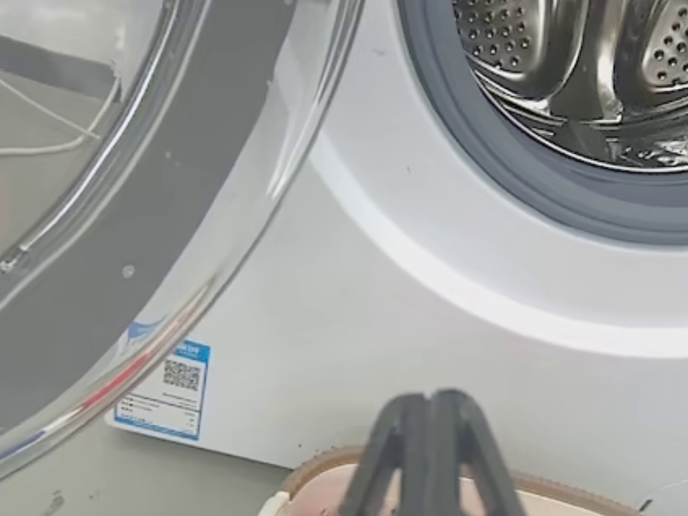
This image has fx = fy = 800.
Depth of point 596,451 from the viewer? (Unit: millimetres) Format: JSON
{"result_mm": 588}
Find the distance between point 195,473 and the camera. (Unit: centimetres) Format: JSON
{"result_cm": 67.5}
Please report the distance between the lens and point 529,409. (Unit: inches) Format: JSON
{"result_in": 22.7}
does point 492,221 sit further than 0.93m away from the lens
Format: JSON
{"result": false}
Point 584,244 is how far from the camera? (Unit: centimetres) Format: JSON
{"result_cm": 51.2}
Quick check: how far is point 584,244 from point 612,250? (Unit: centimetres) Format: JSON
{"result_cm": 1.9}
